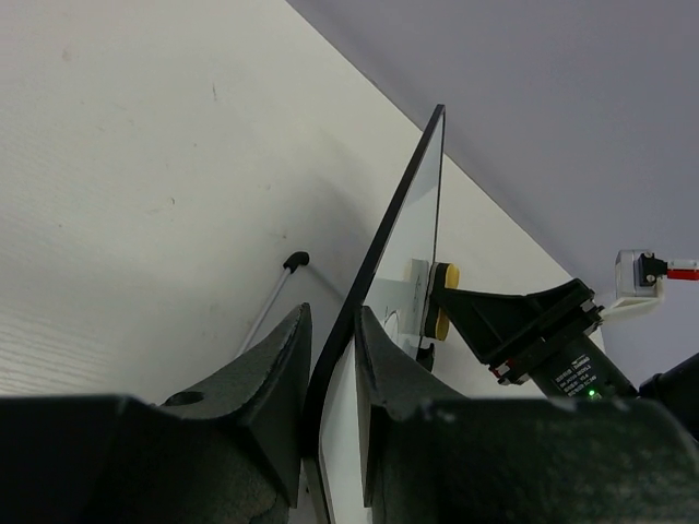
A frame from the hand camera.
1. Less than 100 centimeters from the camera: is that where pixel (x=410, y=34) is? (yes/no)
Yes
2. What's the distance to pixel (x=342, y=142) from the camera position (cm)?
Judging by eye, pixel (x=342, y=142) is 46.0 centimeters from the camera.
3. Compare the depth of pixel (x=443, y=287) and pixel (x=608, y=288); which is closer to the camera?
For pixel (x=443, y=287) versus pixel (x=608, y=288), closer to the camera is pixel (x=443, y=287).
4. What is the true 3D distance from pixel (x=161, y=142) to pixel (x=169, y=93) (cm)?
The direct distance between pixel (x=161, y=142) and pixel (x=169, y=93) works out to 4.7 centimeters.
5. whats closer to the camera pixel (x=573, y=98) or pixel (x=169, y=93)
Depth-wise, of pixel (x=573, y=98) and pixel (x=169, y=93), the nearer is pixel (x=169, y=93).
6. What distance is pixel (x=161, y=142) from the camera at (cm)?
The distance between the lens and pixel (x=161, y=142) is 30.4 centimeters.
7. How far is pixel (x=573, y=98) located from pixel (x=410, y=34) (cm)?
distance from pixel (x=573, y=98) to pixel (x=410, y=34) is roughly 23.8 centimeters
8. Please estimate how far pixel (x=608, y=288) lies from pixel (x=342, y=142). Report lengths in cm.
The vector from pixel (x=608, y=288) to pixel (x=342, y=142) has a length of 78.7 centimeters.
